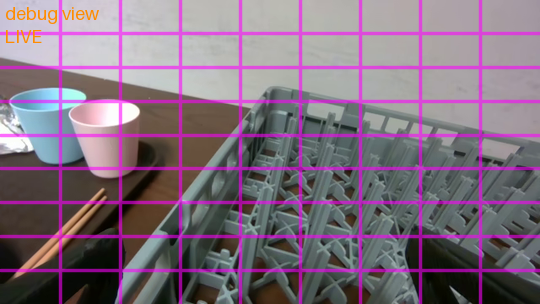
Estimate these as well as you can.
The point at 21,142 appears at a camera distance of 36.3 cm.
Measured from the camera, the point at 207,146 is 46.7 cm away.
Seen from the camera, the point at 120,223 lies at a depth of 30.1 cm.
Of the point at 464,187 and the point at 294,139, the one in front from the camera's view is the point at 464,187.
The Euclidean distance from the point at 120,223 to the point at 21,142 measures 19.9 cm.
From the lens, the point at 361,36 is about 52.0 cm away.
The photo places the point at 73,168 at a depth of 36.3 cm.
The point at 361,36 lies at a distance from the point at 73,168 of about 52.4 cm.
